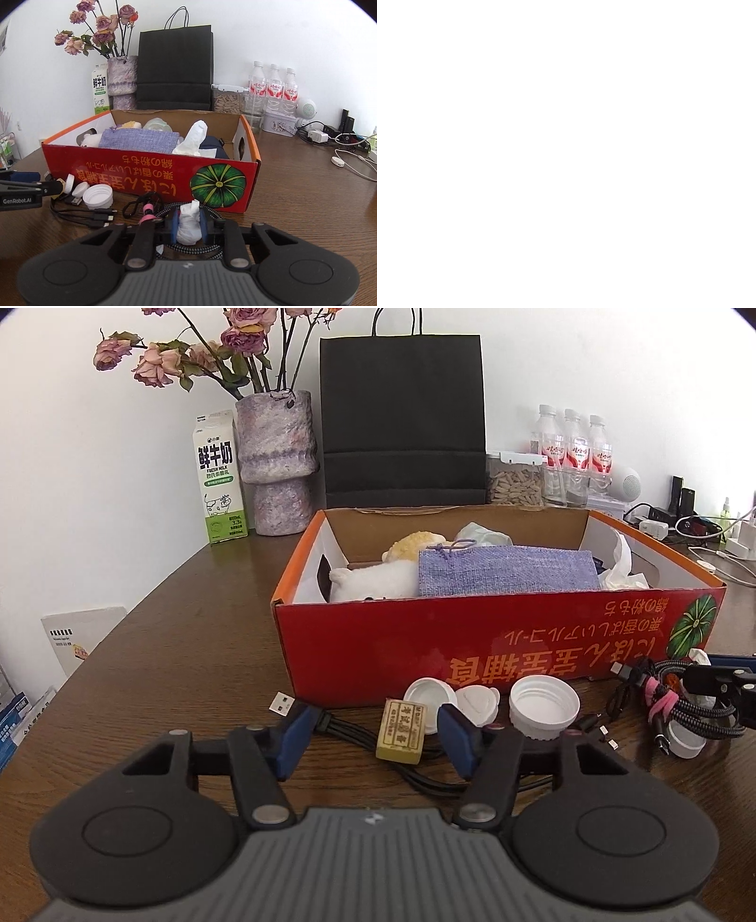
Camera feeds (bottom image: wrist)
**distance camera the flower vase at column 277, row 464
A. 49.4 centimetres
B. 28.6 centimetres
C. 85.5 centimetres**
A

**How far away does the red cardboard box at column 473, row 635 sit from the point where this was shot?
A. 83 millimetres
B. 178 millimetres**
B

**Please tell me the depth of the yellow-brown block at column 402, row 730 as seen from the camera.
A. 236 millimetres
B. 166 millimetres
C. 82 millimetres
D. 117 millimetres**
B

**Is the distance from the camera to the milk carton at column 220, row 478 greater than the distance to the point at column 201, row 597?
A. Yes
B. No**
A

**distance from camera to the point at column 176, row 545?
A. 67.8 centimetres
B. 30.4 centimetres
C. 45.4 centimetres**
A

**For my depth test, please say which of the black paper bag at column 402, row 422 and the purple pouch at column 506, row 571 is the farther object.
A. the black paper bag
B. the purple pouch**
A

